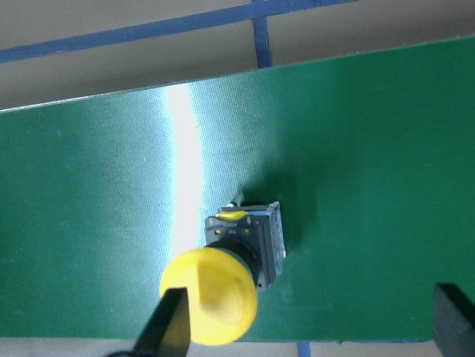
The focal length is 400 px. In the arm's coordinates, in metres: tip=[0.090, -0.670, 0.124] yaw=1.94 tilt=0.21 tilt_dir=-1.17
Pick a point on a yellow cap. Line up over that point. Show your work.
Yellow cap: at (220, 287)
Where the gripper would land: (323, 245)
Offset right in the image ≈ -0.034 m
Offset up in the image ≈ 0.004 m
Image right, in the arm's axes = (cos(yaw), sin(yaw)) = (cos(1.94), sin(1.94)) = (-0.361, 0.933)
Image up, in the arm's axes = (-sin(yaw), cos(yaw)) = (-0.933, -0.361)
Move = offset right × image right + offset up × image up = -0.034 × (-0.361, 0.933) + 0.004 × (-0.933, -0.361) = (0.009, -0.033) m
New position = tip + move = (0.090, -0.670) + (0.009, -0.033) = (0.099, -0.703) m
Length of the move = √(0.009² + (-0.033)²) = 0.034 m
Lined up already (within 0.02 m)? 0.034 ≥ 0.02, so no
